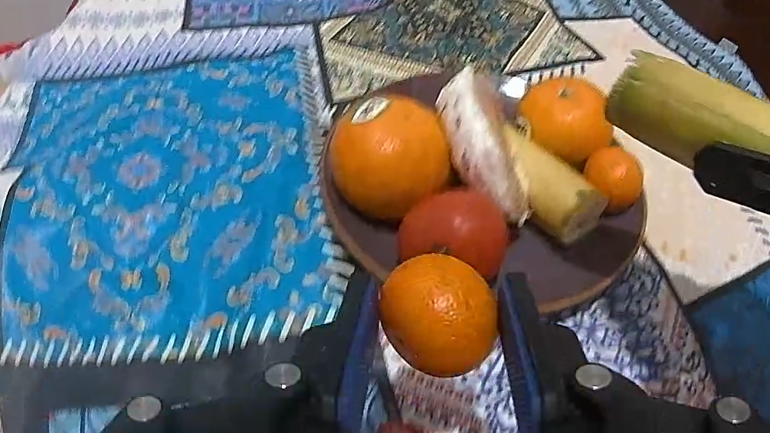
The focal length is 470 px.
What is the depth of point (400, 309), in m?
0.110
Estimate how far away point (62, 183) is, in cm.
22.2
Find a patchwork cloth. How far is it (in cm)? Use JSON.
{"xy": [126, 231], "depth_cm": 22.5}
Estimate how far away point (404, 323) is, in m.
0.109
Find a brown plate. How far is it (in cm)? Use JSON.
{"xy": [565, 277], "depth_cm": 23.4}
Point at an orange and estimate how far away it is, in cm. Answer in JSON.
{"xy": [437, 308], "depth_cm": 10.9}
